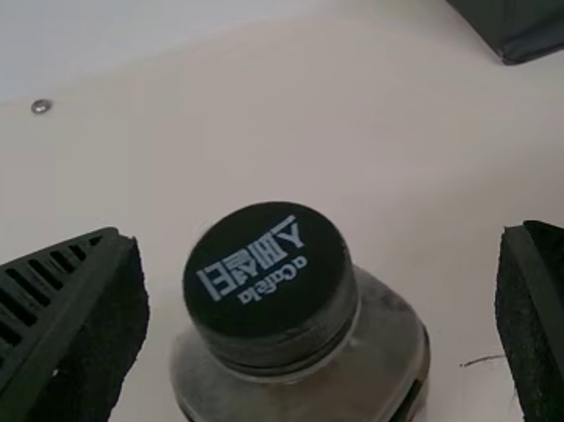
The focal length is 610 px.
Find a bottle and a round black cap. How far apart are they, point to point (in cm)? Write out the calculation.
Bottle: at (302, 358), depth: about 13.7 cm
Round black cap: at (271, 280), depth: about 13.6 cm
Difference in the image plane: about 1.9 cm
Depth difference = 13.7 - 13.6 = 0.1 cm
Distance = sqrt(difference in the image plane^2 + depth difference^2) = sqrt(1.9^2 + 0.1^2) = 1.9 cm
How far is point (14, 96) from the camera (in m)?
0.451
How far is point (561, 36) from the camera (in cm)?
42.5
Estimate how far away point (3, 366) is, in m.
0.081
